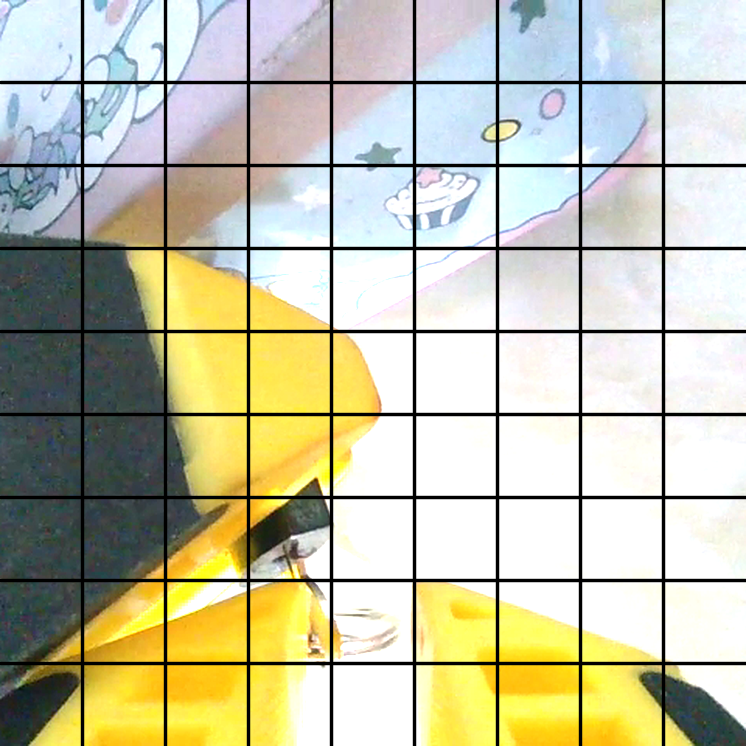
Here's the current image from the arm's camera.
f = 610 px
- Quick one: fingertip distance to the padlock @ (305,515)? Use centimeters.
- Approx. 1.8 centimetres
